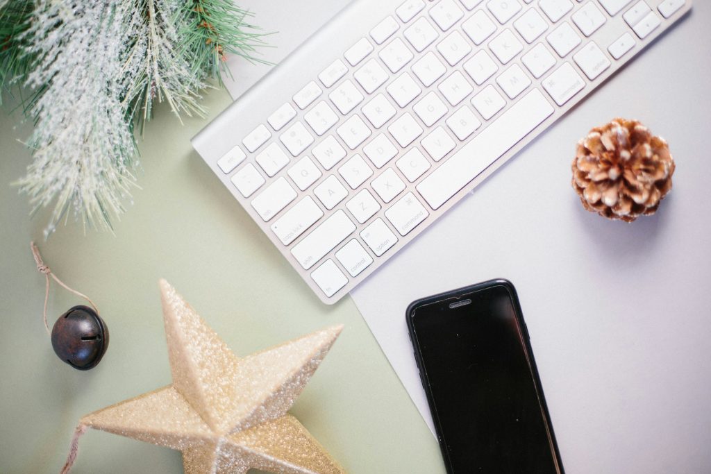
The camera sees the bell hanging cord at a depth of 38.4 cm.
The distance separating the dark metal jingle bell at pixel column 80, row 337 and the bell hanging cord at pixel column 47, row 275 is roughly 5.4 cm.
Relative to the camera, the shift key at pixel column 323, row 239 sits at a depth of 35.7 cm.
The distance between the lens and the space bar key at pixel column 484, row 148 is 35.4 cm.
